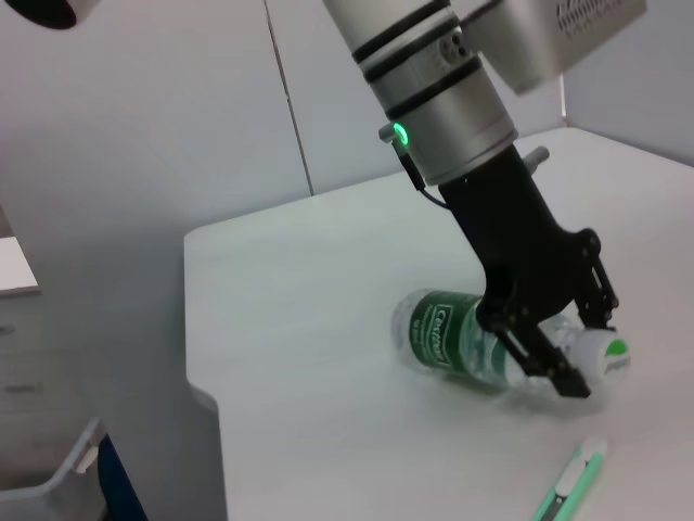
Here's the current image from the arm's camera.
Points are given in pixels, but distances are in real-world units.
Now find how far the spot at (200,46) is from the spot at (210,129).
=> 107 millimeters.
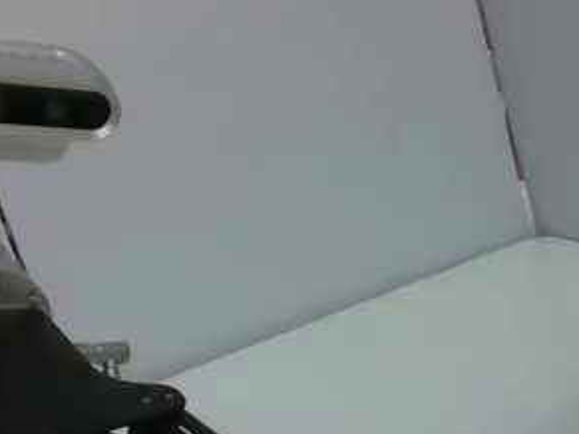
Now find how far the spot at (450,22) is from the spot at (186,188).
=> 254 millimeters.
